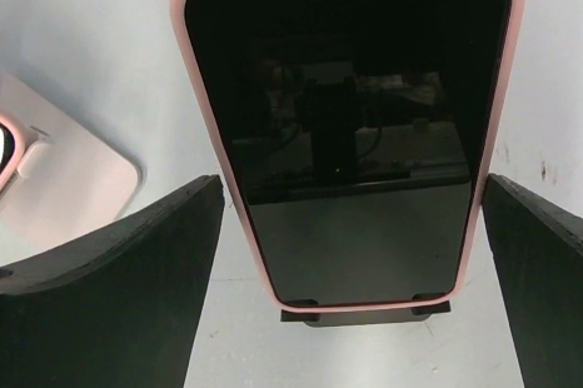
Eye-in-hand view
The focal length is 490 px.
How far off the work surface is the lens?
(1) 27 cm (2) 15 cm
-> (1)
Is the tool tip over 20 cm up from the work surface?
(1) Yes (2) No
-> (2)
